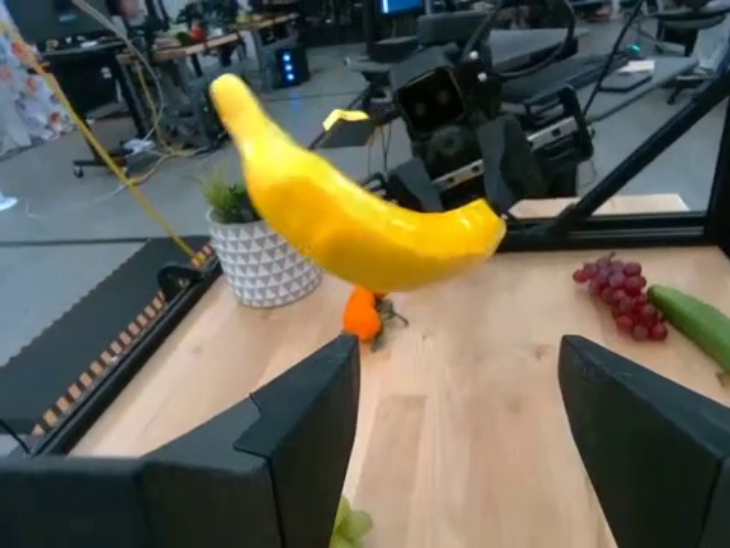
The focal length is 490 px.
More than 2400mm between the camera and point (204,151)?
yes
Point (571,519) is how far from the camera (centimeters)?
The camera is 36cm from point (571,519).
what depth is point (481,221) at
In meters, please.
I'd say 0.26m.
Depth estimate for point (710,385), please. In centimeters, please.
Depth: 43cm.
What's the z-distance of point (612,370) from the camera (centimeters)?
Roughly 8cm.
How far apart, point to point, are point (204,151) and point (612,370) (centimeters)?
Approximately 497cm.
